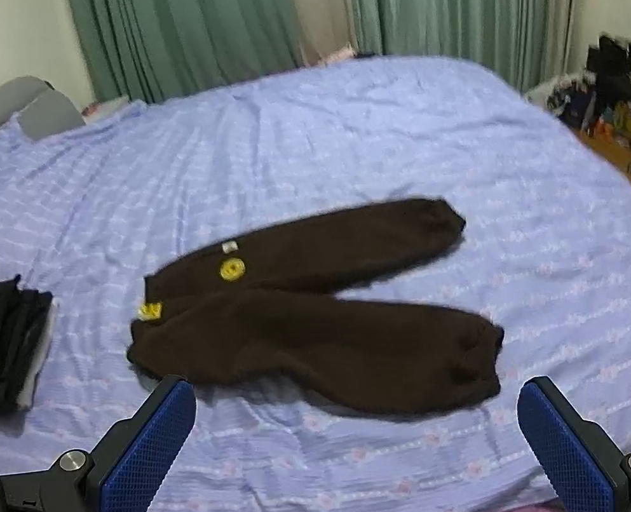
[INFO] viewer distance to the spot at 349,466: 385 millimeters.
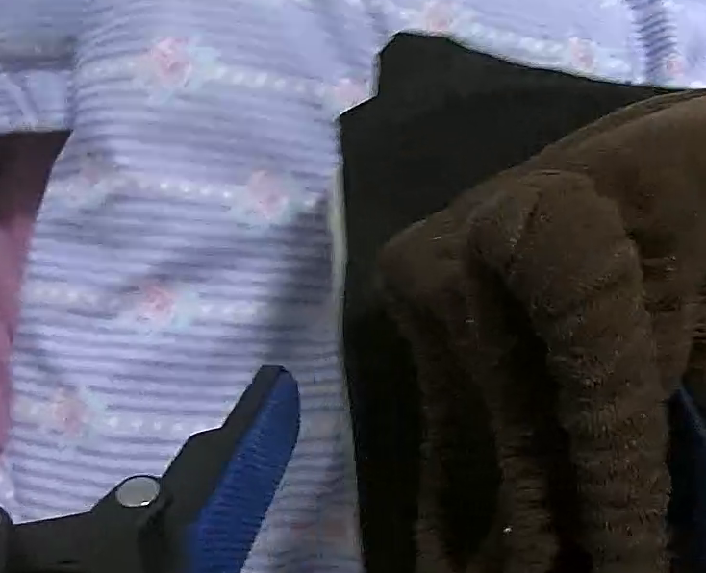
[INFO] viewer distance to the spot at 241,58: 246 millimeters.
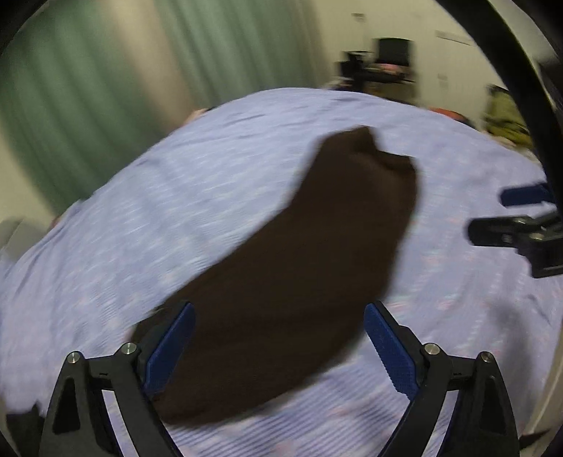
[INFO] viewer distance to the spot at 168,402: 166 millimeters.
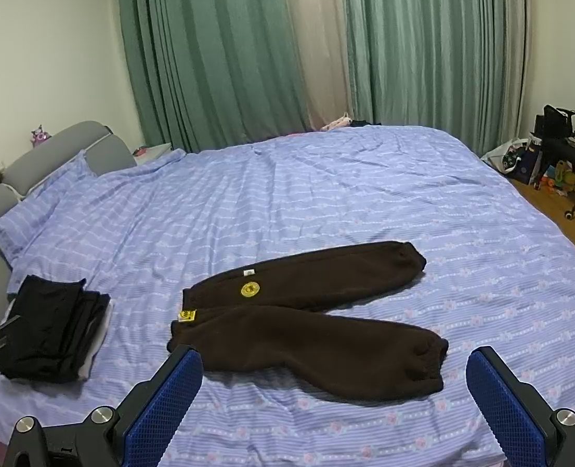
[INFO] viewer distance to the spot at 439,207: 881 millimeters.
